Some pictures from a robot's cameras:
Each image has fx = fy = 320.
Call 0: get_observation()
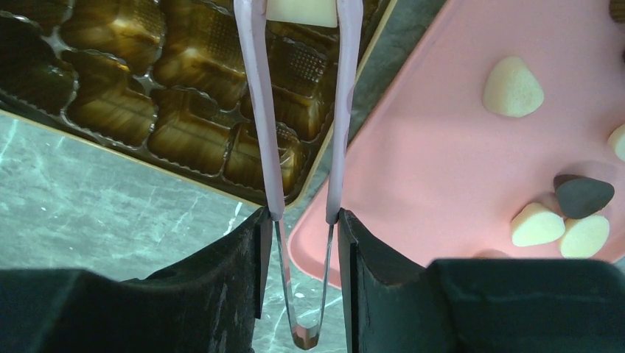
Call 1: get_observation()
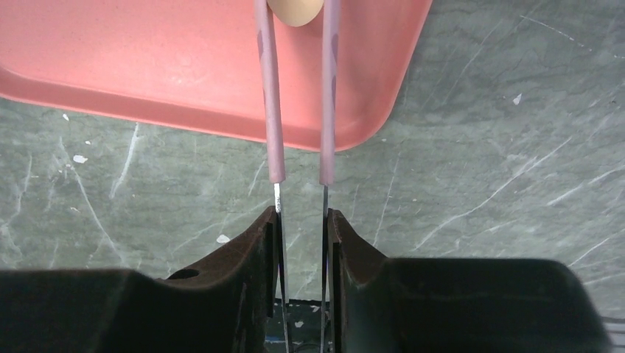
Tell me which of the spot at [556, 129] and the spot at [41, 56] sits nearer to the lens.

the spot at [41, 56]

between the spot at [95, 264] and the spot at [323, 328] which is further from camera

the spot at [323, 328]

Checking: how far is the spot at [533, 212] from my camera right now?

around 9.4 in

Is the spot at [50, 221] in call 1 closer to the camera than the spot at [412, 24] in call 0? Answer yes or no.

no

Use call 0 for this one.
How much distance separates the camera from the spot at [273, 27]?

around 6.6 in

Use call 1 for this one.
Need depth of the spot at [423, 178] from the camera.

around 8.5 in

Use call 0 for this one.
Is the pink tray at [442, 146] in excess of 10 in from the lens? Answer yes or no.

no

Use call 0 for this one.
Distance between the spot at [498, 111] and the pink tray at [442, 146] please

around 1.5 in

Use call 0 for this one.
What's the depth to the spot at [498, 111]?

around 7.5 in

